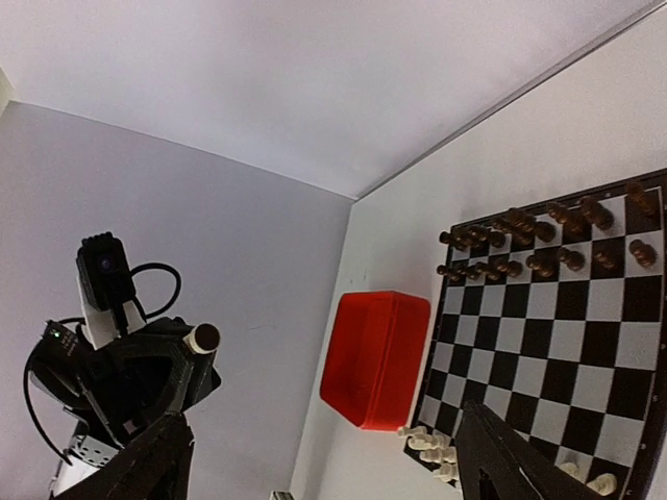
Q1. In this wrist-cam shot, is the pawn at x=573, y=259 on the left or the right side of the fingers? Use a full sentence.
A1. To grasp the pawn at x=573, y=259, the jaws have to slide right.

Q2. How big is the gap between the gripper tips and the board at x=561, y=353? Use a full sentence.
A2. Measured from the fingertips, the board at x=561, y=353 is 232mm away.

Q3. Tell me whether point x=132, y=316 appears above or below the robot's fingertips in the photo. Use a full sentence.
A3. Point x=132, y=316 appears above the robot's fingertips in the photo.

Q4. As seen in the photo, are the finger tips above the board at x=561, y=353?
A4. No.

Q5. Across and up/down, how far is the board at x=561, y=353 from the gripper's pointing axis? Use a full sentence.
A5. To line the gripper up with the board at x=561, y=353 in its own frame, it should move 186mm right and 87mm down.

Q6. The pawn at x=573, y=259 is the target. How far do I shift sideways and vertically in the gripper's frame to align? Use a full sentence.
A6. To line the gripper up with the pawn at x=573, y=259 in its own frame, it should move 195mm right and 22mm down.

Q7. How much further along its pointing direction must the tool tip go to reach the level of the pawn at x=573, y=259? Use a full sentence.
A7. For the fingertips to be even with the pawn at x=573, y=259, the arm must advance 143mm.

